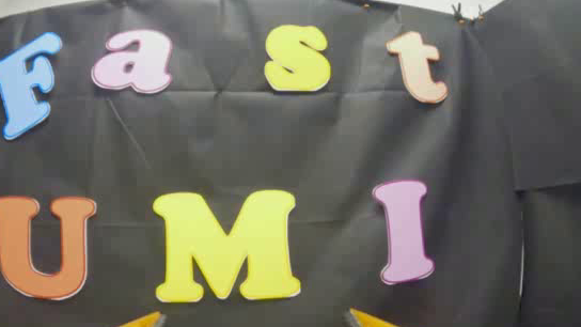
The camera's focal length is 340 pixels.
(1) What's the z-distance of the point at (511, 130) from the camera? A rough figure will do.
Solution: 37 inches
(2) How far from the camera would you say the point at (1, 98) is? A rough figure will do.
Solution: 29 inches
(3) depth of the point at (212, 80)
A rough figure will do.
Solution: 35 inches
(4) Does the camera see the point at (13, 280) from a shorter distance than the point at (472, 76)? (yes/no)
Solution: Yes
